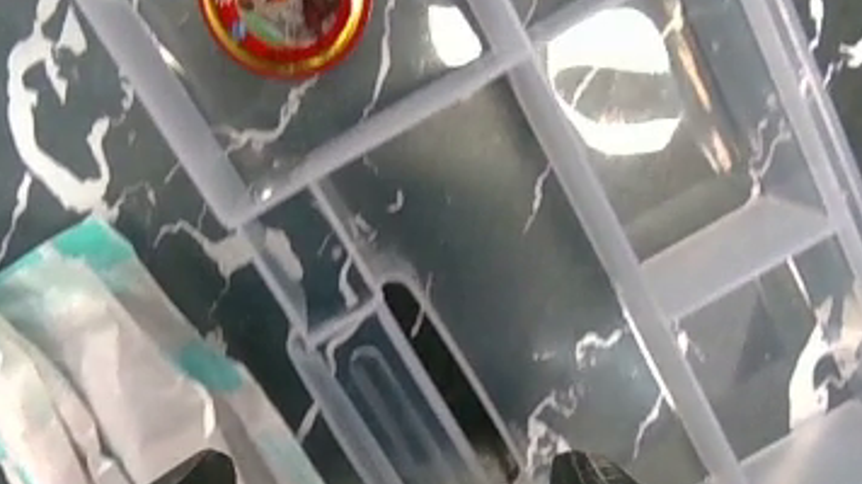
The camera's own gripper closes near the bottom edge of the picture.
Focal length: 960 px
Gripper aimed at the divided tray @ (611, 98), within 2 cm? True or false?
False.
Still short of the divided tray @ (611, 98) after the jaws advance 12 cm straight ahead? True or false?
False.
